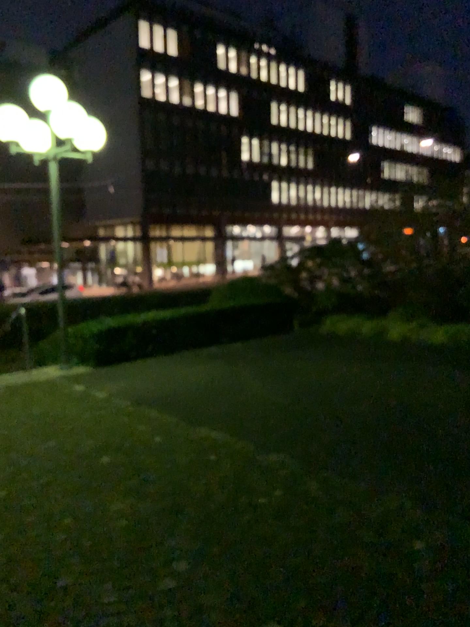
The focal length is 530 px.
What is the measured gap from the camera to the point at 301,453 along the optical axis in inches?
166

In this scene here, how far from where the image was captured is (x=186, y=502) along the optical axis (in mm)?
3422

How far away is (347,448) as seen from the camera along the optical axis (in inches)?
169

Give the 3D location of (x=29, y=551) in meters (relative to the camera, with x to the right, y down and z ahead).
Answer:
(-1.11, 1.33, 2.89)

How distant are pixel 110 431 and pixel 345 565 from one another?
280 centimetres

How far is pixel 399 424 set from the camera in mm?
4820

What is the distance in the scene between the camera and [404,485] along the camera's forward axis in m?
3.59

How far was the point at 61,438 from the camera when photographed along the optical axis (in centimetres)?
473

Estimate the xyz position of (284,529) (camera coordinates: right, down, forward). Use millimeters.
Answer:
(286, 1273, 3045)

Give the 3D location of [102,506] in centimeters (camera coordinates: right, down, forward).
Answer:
(-83, 127, 337)

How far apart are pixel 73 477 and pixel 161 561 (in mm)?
1354

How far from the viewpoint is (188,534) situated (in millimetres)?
3016

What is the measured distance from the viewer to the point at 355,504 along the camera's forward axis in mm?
3314

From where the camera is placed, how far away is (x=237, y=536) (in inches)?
117
